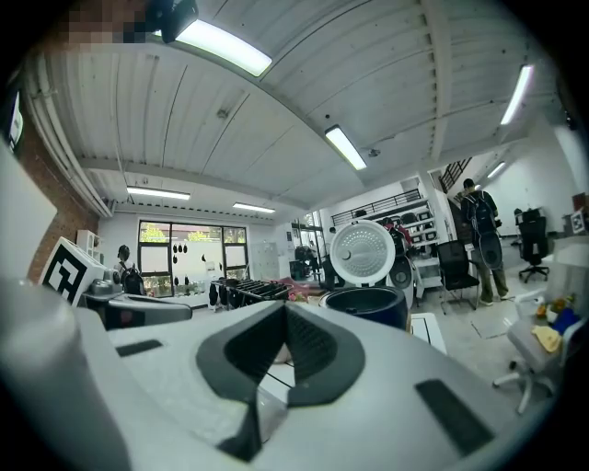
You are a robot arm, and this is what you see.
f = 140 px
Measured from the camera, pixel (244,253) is 4.8m away.
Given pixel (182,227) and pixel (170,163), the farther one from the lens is pixel (182,227).
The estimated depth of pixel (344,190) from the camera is 3.7m.
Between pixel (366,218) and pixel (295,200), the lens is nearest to pixel (366,218).
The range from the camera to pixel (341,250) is 0.6m.
